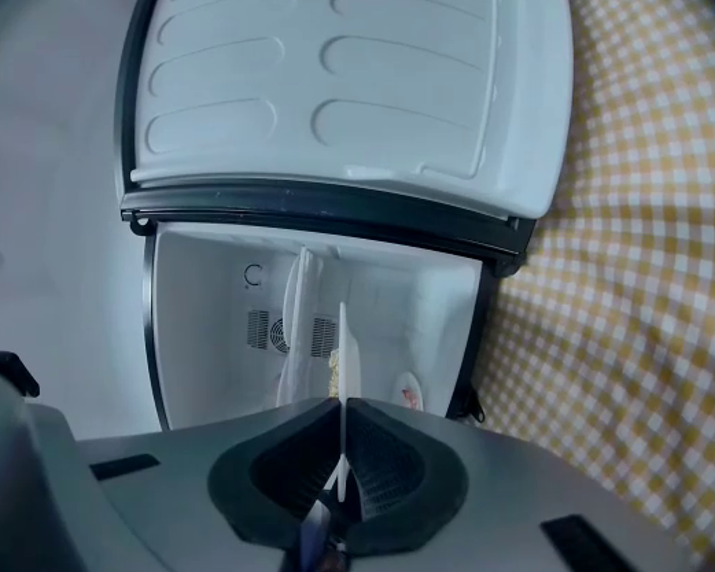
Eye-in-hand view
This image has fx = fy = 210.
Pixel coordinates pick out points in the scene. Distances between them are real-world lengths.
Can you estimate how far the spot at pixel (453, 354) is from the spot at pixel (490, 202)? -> About 20.7 centimetres.
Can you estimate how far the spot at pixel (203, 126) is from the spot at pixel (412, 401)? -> About 44.0 centimetres.
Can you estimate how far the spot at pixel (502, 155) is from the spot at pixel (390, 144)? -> About 10.1 centimetres.
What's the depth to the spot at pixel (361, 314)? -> The depth is 43.8 centimetres.
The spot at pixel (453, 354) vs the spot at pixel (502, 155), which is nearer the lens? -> The spot at pixel (502, 155), I think.
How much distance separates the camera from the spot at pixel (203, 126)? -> 13.0 centimetres or so.
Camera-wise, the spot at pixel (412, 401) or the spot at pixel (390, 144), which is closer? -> The closer one is the spot at pixel (390, 144).
